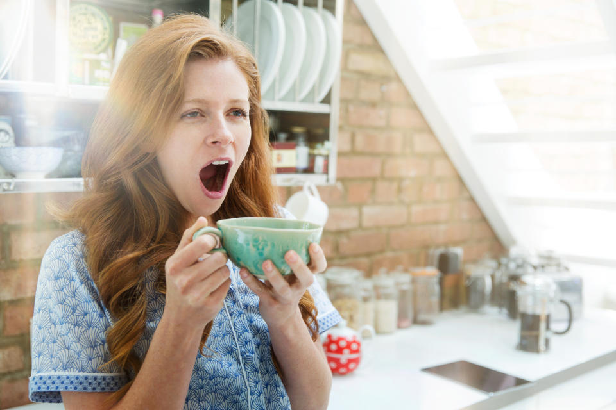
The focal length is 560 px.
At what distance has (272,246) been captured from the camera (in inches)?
27.7

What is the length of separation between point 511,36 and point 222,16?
1.58 meters

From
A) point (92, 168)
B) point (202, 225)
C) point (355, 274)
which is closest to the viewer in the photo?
point (202, 225)

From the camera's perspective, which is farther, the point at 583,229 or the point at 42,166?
the point at 583,229

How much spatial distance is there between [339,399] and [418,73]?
1.23m

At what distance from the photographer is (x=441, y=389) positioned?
4.86 ft

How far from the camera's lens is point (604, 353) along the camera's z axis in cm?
178

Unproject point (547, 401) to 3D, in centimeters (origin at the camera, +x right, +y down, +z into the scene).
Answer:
(65, 53, 152)

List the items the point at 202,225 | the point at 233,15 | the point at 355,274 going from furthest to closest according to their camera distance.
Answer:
the point at 355,274 > the point at 233,15 > the point at 202,225

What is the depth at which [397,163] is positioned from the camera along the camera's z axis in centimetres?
220

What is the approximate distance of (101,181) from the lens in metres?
0.99

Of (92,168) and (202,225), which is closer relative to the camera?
(202,225)

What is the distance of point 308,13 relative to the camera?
1.57 meters

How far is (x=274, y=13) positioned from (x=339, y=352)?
91 cm

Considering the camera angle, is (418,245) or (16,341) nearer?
(16,341)

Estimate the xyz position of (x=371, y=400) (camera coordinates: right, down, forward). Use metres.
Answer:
(0.16, 0.49, 1.40)

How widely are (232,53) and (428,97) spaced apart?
1.30 metres

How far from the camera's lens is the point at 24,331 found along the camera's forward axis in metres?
1.39

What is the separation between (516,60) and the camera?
170 centimetres

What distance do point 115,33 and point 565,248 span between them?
2.02 metres

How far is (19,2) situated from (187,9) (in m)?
0.40

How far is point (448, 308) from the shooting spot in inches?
91.1

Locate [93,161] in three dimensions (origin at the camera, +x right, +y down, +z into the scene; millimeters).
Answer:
(-379, -78, 997)
